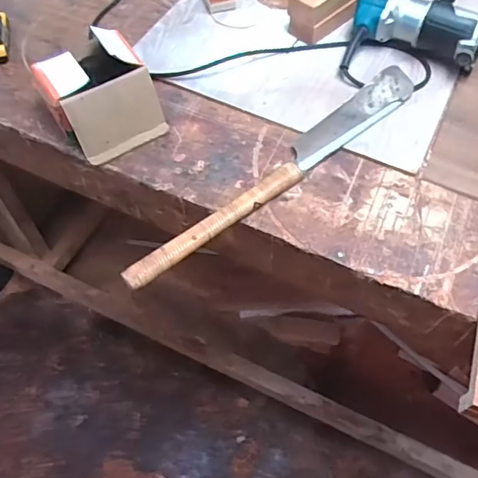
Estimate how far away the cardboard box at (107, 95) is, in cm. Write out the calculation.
Edge pixels: (90, 25), (154, 139)
Actual size ≈ 17.5 cm
Apparent size = √((154 − 90)² + (139 − 25)²) = 131 px
Focal length ≈ 490 px
Distance from the camera = focal length × actual size ÷ apparent size = 490 × 17.5 ÷ 131 = 65.5 cm
